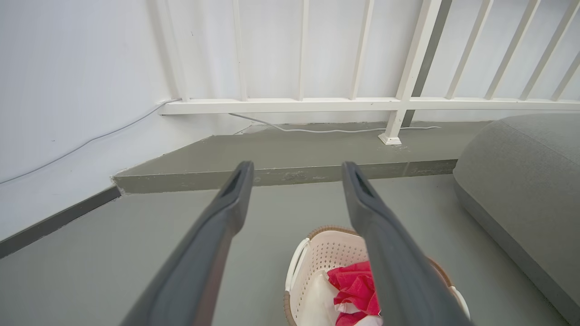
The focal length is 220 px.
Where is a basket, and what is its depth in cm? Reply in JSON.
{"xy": [333, 248], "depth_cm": 50.9}
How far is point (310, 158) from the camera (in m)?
0.81
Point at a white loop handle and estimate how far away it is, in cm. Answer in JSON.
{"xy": [292, 268], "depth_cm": 40.1}
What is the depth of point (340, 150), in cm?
85.9
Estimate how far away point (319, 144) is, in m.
0.89
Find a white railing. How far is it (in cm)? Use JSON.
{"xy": [399, 103], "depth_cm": 81.6}
